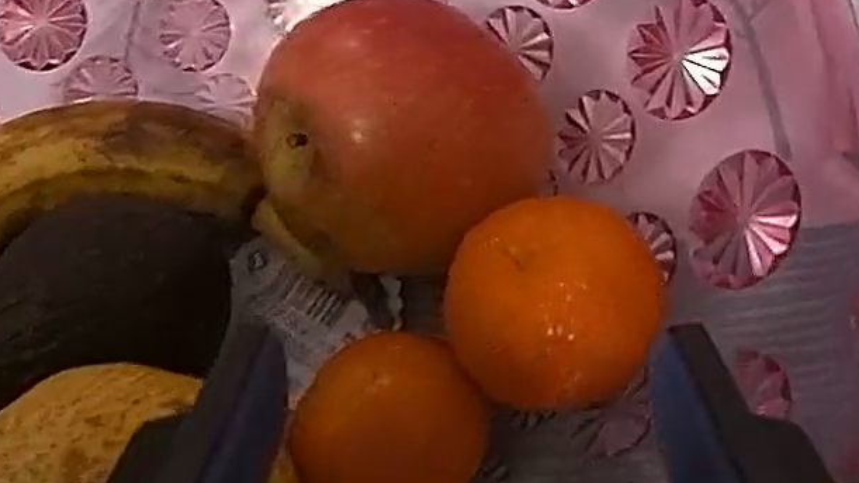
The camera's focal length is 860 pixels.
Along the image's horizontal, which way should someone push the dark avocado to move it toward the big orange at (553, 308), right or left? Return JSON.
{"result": "right"}
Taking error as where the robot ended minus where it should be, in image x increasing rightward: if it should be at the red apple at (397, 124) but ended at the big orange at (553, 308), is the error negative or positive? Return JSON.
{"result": "positive"}
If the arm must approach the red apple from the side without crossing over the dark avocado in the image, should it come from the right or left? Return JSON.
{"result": "right"}
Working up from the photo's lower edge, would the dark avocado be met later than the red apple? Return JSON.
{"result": "no"}
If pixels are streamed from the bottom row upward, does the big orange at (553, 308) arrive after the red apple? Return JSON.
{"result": "no"}
